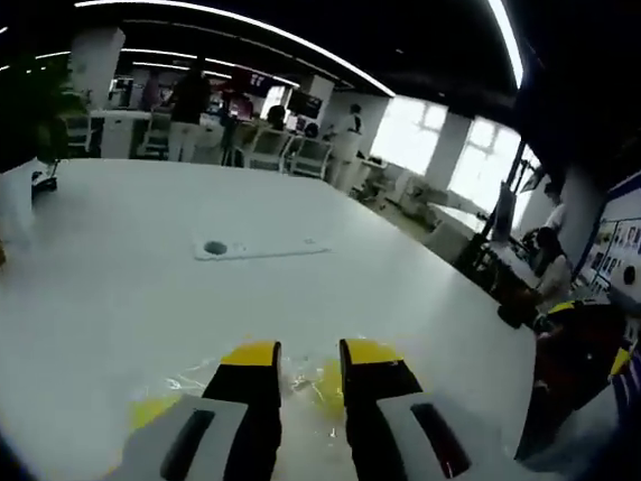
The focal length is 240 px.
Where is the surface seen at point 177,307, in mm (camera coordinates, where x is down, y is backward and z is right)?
(87, -252, -179)

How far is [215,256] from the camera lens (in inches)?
14.72

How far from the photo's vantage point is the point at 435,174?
4.393m

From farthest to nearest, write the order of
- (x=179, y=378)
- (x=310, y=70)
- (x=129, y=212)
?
(x=310, y=70), (x=129, y=212), (x=179, y=378)

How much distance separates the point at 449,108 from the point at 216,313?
559.8 cm

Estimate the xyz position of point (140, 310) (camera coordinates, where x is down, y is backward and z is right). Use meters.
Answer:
(0.088, -0.219, -0.218)

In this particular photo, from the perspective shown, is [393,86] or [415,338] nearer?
[415,338]

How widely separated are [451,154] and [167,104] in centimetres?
498.8

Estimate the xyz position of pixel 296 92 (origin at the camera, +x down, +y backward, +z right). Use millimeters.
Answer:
(-2248, -3098, -348)

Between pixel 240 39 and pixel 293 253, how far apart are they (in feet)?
18.608

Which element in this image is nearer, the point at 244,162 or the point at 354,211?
the point at 354,211

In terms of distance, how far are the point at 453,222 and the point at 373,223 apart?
145.7 cm

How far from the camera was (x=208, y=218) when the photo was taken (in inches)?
18.72

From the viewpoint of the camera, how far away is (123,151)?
6.174 ft

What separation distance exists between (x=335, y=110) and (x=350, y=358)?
708.4 centimetres

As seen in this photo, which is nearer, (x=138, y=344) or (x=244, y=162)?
(x=138, y=344)

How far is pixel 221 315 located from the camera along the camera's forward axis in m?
0.273

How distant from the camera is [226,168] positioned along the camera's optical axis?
85.6 cm

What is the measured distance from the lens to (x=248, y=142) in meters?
2.352

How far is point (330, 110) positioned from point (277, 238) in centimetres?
685.7

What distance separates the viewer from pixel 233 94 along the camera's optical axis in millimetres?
2792

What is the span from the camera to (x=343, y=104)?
231.71 inches

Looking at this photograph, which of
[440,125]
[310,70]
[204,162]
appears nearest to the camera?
[204,162]
